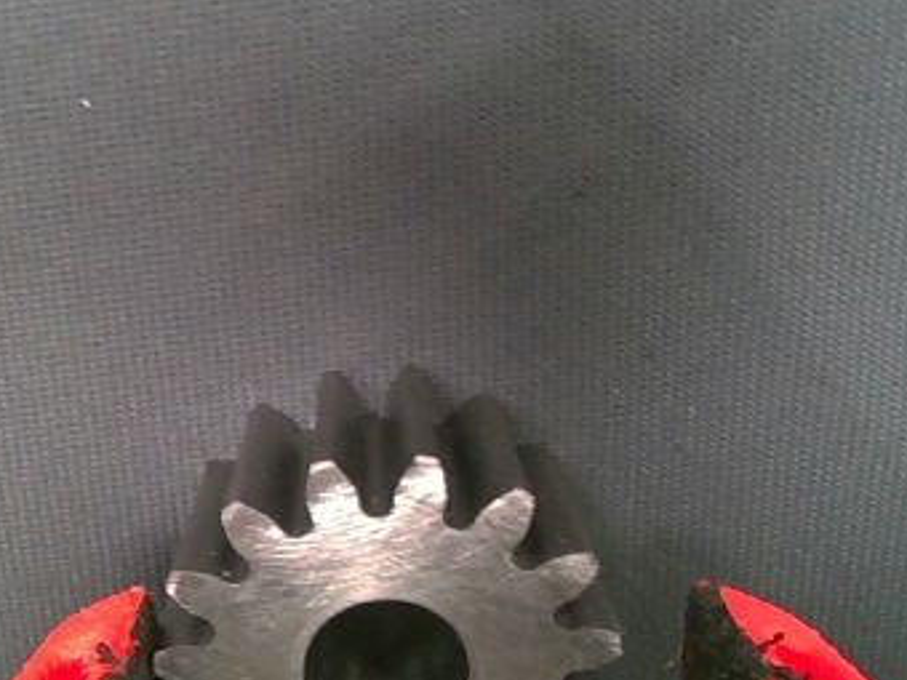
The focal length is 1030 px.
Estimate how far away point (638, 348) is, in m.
0.109
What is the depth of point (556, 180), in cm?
10.3
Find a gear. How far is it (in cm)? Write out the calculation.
Pixel: (388, 657)
Endpoints: (170, 581), (621, 650)
Apparent size = √((621 - 170)² + (650 - 581)²) = 456 px
Real size ≈ 3.9 cm
Distance from the camera = focal length · real size / apparent size = 1030 · 3.9 / 456 = 8.8 cm
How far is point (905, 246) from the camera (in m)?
0.105
